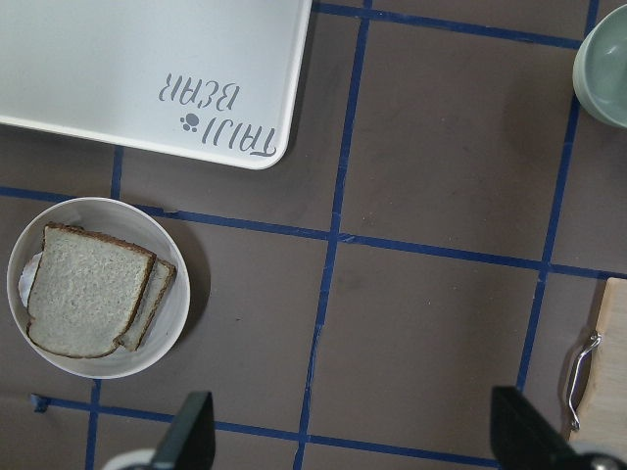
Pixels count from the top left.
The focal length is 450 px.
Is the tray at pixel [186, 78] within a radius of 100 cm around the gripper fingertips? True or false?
True
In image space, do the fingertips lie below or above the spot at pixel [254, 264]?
Below
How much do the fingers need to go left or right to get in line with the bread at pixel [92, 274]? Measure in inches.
Left 9.7 in
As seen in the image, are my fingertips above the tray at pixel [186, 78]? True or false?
False
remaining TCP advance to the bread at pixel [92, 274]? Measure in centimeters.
Around 31.7 cm
